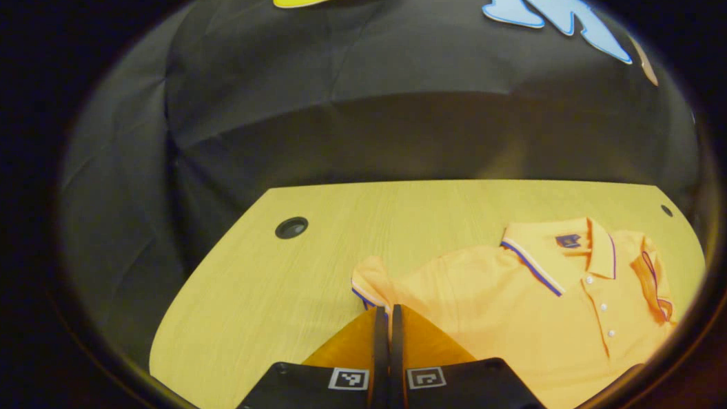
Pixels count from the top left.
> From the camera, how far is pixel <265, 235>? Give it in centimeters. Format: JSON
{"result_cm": 32.0}
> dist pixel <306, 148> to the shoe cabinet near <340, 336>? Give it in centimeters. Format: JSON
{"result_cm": null}
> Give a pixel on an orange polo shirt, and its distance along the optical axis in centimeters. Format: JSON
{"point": [511, 302], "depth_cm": 15.8}
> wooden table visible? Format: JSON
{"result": true}
